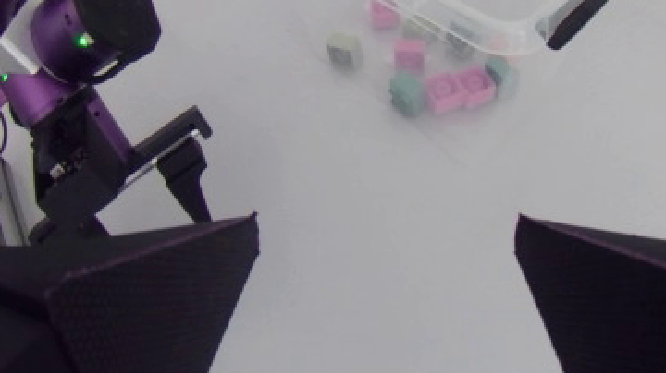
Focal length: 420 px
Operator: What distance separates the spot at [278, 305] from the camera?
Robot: Approximately 325 millimeters
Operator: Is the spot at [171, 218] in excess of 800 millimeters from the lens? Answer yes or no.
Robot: No
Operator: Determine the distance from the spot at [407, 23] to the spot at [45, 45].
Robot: Approximately 229 millimeters
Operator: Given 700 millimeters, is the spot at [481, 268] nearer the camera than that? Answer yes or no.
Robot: Yes
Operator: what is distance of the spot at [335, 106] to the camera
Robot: Approximately 419 millimeters
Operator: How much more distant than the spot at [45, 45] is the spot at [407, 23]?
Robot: Approximately 83 millimeters
